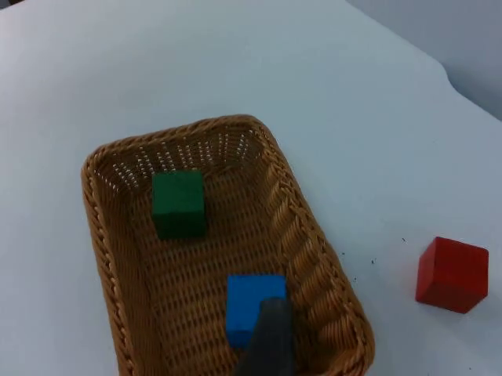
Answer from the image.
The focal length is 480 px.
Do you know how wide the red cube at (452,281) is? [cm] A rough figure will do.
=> ~6 centimeters
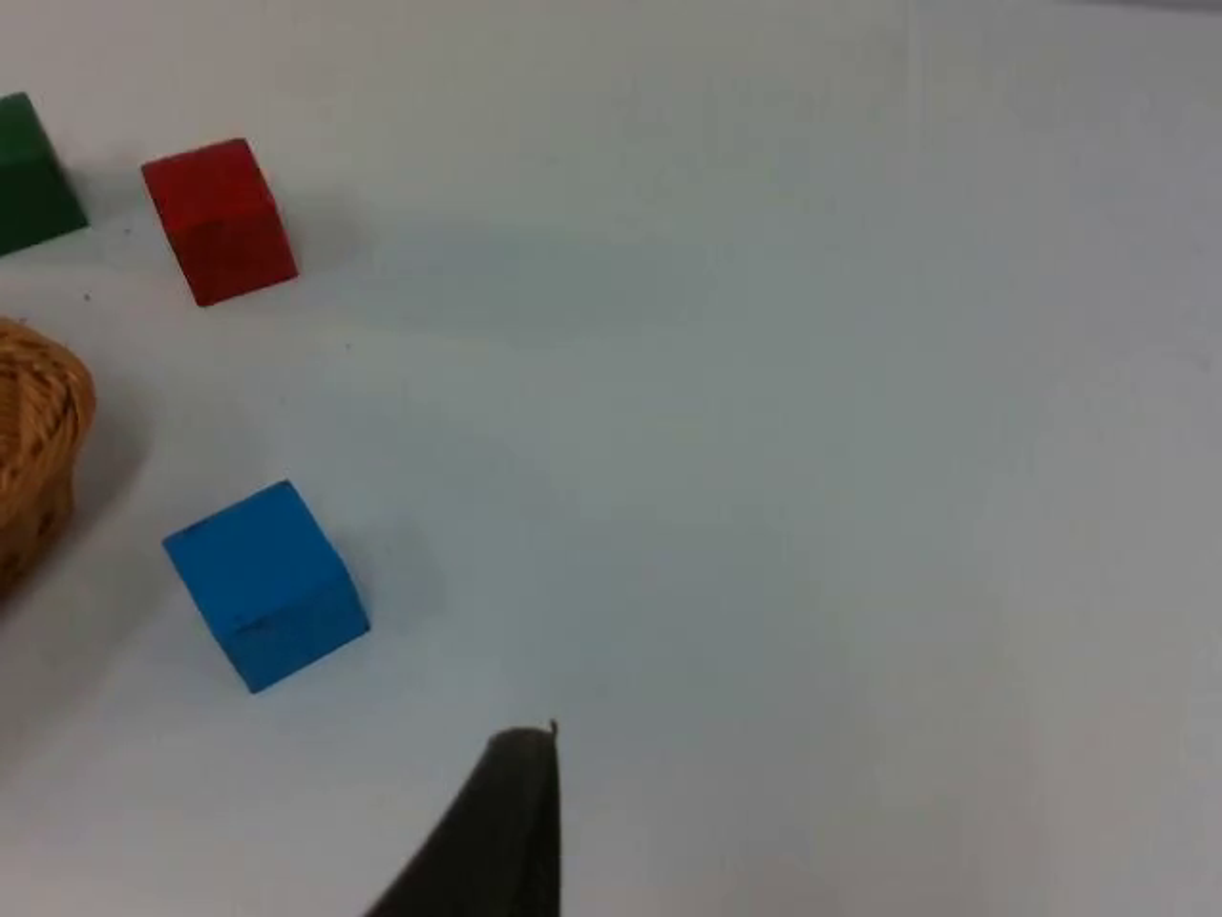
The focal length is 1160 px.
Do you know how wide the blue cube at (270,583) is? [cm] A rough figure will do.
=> ~5 centimeters
